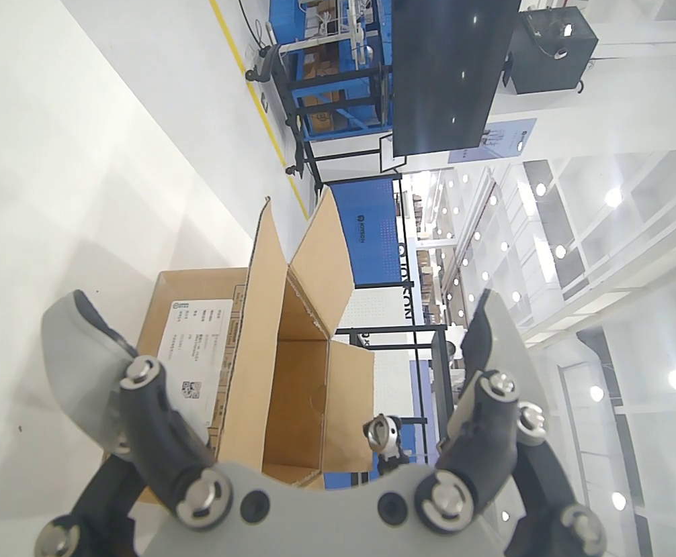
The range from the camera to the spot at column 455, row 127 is 112.6 inches.
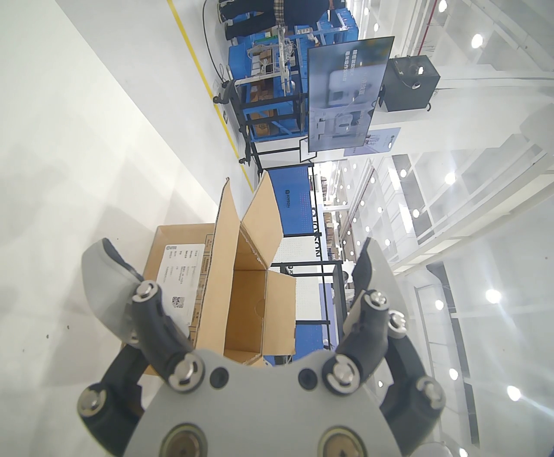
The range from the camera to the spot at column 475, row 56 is 118.2 inches.
